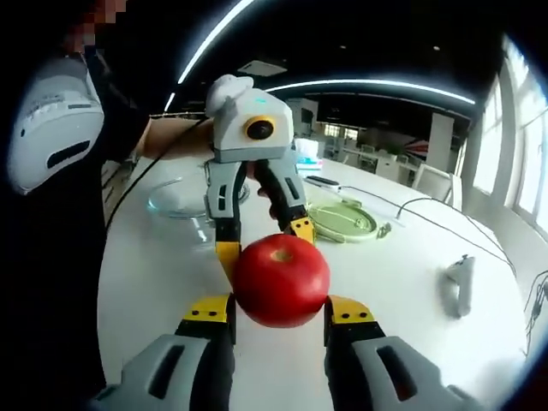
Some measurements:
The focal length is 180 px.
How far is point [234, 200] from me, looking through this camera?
0.170m

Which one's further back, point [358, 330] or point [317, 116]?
Point [317, 116]

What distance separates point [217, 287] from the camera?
0.178m

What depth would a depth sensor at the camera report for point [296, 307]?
0.091m

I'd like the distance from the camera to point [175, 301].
0.146m

